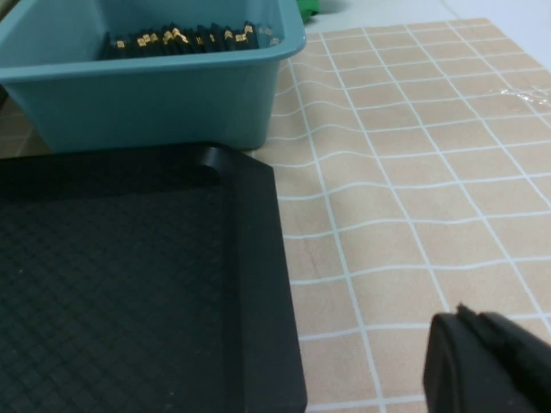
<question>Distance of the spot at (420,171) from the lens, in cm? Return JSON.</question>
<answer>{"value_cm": 38.5}</answer>
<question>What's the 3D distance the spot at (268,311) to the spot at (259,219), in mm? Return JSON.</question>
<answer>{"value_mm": 70}</answer>
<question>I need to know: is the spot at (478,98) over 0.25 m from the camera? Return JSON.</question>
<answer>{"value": true}</answer>
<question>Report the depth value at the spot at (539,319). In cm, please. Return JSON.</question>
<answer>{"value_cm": 27.8}</answer>
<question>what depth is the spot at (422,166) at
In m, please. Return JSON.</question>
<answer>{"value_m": 0.390}</answer>
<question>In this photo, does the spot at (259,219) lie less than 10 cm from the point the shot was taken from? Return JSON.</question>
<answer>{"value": false}</answer>
